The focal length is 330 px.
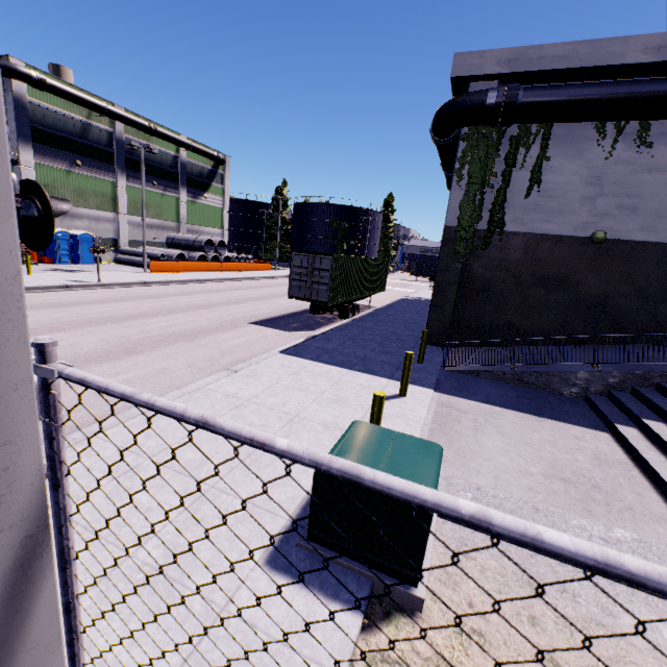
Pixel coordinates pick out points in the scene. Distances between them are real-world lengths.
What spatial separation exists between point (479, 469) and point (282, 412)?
13.0 feet

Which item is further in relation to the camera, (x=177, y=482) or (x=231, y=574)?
(x=177, y=482)

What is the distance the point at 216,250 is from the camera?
130 feet

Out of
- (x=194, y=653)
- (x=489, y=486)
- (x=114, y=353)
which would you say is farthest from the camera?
(x=114, y=353)

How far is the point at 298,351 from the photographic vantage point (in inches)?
451

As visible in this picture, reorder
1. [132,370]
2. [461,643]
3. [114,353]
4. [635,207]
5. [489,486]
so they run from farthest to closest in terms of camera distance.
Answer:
[635,207], [114,353], [132,370], [489,486], [461,643]

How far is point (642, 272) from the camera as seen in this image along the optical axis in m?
11.6

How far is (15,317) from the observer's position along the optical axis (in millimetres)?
793

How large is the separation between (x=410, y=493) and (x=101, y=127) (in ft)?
140

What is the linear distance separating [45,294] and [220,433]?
72.3 ft

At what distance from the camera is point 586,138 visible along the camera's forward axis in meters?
11.6

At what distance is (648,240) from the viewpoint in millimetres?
11430

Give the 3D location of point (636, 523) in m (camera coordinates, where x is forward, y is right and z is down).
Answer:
(5.04, 4.57, 2.87)

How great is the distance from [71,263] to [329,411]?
33.1 metres

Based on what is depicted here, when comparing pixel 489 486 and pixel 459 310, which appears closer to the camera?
pixel 489 486

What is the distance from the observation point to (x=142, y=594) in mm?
3260

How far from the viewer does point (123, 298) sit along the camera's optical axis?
18.3 m

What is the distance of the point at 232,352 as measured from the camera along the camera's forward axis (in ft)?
37.5

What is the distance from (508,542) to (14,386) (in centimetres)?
560

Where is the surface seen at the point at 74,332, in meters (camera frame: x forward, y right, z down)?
(11.66, -9.05, -0.02)

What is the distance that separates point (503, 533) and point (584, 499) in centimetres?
658

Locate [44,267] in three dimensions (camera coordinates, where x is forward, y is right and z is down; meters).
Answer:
(26.17, -22.70, -5.19)

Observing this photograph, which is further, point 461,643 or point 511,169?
point 511,169
